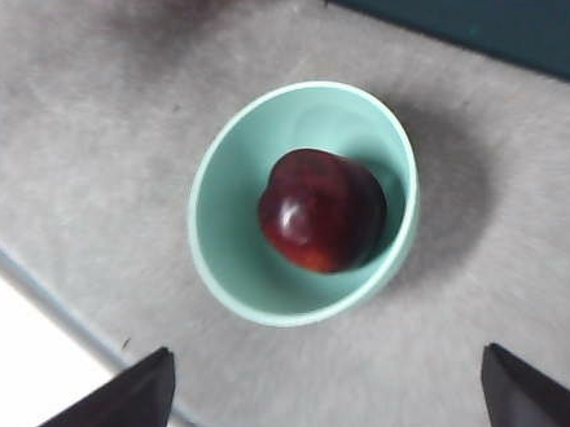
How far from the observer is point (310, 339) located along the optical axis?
31.4 centimetres

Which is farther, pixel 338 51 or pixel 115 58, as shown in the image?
pixel 115 58

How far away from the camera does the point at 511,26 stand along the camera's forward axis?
0.992ft

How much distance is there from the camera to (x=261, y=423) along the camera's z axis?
31.4 cm

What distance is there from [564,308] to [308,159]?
0.444 ft

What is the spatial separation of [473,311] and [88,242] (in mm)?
263

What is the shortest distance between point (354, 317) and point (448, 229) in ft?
0.222

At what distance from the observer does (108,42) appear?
0.458 meters

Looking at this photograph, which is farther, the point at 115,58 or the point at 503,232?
the point at 115,58

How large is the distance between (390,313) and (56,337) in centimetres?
23.3

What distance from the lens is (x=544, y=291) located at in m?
0.263

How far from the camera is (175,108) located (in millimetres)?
407

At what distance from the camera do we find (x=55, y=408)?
0.384 meters

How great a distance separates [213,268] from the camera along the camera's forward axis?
0.298 m

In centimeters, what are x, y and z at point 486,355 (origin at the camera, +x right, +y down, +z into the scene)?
(4.2, 3.0, 11.9)

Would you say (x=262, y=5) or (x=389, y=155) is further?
(x=262, y=5)

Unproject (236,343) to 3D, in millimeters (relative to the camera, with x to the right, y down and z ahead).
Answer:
(-28, 75, 335)
